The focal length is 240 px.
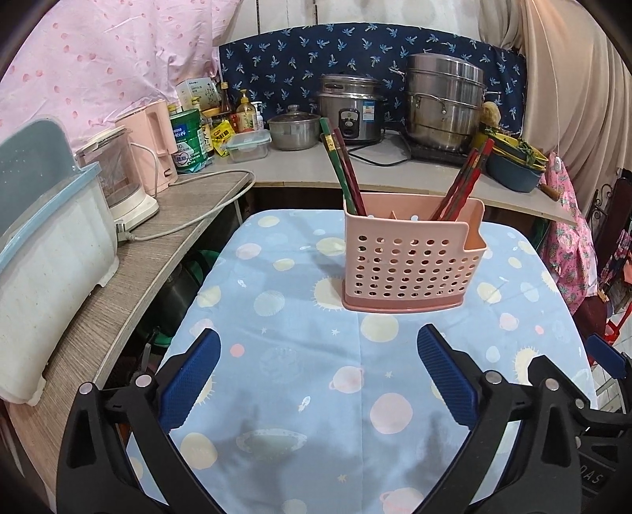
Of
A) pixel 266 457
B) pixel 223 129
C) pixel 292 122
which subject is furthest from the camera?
pixel 223 129

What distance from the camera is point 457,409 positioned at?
0.206 ft

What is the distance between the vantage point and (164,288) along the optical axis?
47.1 cm

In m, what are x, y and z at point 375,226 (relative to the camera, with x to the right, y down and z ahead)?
(0.059, -0.031, 0.242)

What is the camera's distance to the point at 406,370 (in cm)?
25.3

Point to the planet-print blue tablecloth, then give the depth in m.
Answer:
(300, 356), 0.280 m

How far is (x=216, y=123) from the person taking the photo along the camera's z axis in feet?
2.592

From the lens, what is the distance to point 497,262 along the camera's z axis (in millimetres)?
376

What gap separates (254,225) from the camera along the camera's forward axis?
0.512m

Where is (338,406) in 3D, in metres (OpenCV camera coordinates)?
(0.023, 0.164, 0.229)

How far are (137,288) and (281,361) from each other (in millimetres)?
239

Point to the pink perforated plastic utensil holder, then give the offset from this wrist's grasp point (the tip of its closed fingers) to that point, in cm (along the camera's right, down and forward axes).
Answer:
[411,261], offset (11.0, -2.9, 13.7)

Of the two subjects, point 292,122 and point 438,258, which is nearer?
point 438,258

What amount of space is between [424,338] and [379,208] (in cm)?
21.7

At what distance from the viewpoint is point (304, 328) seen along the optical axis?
31.1 centimetres

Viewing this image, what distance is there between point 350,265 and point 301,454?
22.3 centimetres

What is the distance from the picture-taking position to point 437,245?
246 millimetres

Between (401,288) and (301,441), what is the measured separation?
0.718ft

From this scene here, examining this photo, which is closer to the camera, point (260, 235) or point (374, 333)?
point (374, 333)
